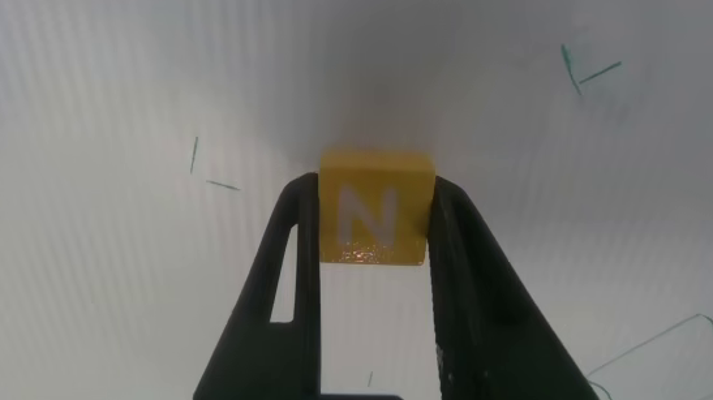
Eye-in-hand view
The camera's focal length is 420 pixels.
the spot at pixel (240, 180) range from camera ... 13 cm
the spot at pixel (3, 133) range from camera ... 12 cm
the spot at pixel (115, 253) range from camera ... 14 cm
